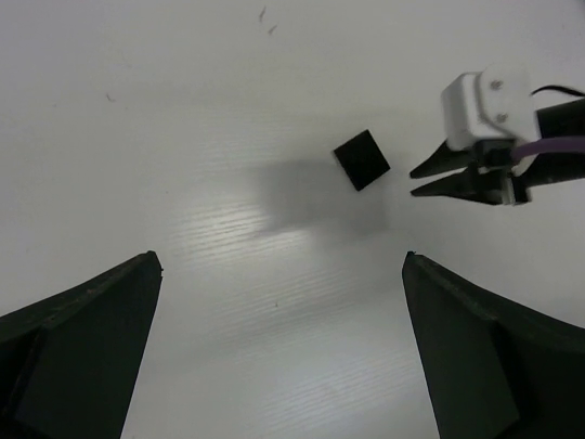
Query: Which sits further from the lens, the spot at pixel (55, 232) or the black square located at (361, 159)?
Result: The more distant is the black square located at (361, 159).
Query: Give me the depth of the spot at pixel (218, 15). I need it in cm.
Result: It's about 39 centimetres away.
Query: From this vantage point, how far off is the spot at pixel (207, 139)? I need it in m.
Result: 0.37 metres from the camera.
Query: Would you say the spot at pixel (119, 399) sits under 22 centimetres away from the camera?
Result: yep
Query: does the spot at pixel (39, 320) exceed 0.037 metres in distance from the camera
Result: yep
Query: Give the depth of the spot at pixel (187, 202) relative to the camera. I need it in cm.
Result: I'd say 36 centimetres.
